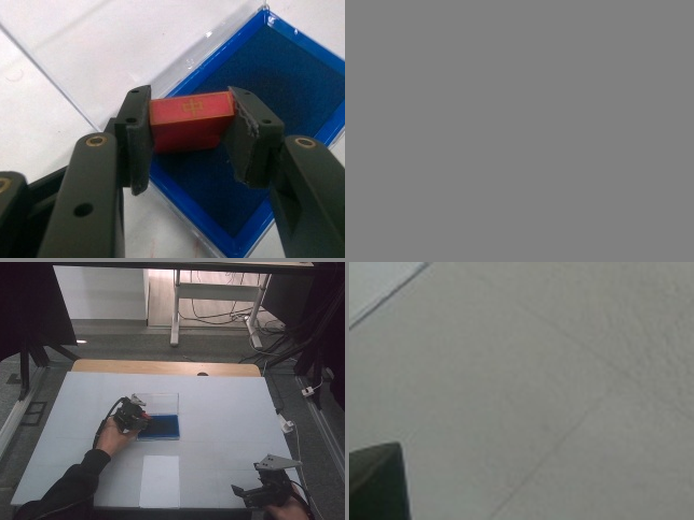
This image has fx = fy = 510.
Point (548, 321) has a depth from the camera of 8.4 in.
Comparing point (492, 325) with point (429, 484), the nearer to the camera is point (429, 484).
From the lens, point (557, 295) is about 8.7 in away.
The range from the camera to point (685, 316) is 7.9 in.
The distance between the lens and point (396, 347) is 8.8 in.
